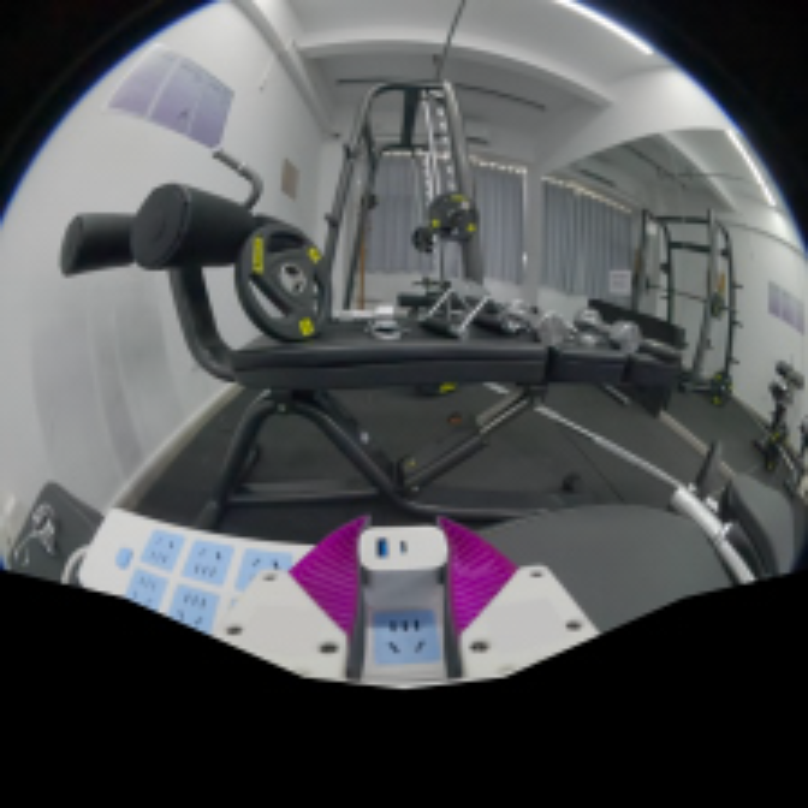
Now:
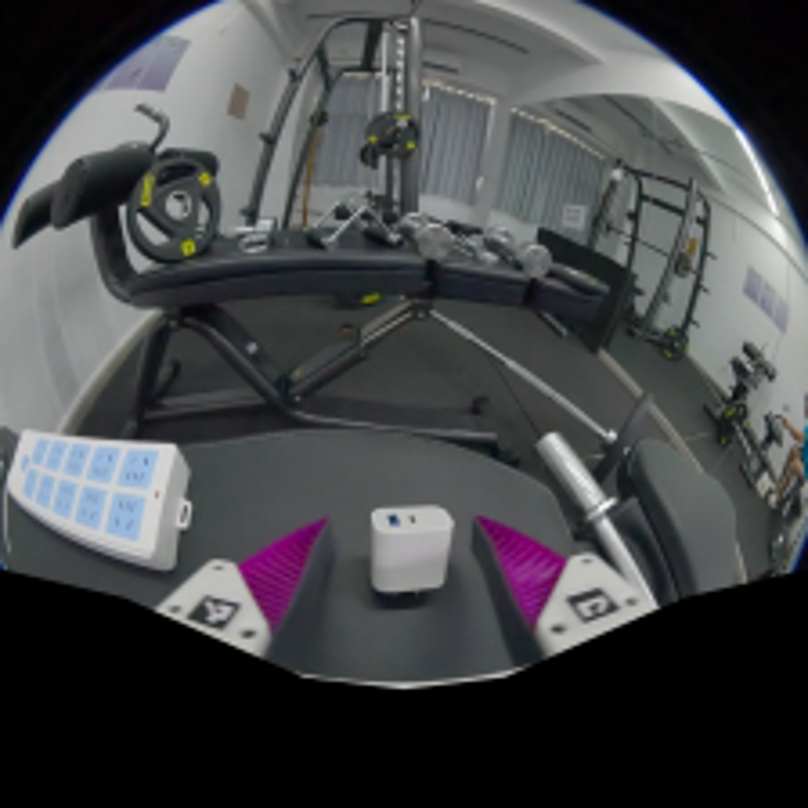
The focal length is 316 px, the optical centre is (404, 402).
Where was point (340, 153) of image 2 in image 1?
[390, 238]
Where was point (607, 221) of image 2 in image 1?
[646, 279]
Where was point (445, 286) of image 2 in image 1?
[560, 372]
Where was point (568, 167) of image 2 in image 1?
[601, 229]
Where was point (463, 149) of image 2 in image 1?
[505, 227]
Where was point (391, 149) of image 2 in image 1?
[451, 233]
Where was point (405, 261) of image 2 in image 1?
[531, 350]
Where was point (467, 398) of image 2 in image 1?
[557, 478]
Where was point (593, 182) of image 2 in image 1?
[624, 239]
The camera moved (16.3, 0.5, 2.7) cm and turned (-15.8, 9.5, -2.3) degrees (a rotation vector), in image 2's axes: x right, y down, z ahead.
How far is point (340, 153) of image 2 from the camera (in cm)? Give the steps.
In image 1: (390, 238)
Lens distortion: too large to triangulate
Estimated depth ~ 300.9 cm
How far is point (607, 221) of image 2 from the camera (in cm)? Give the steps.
In image 1: (646, 279)
Lens distortion: too large to triangulate
Estimated depth ~ 321.4 cm
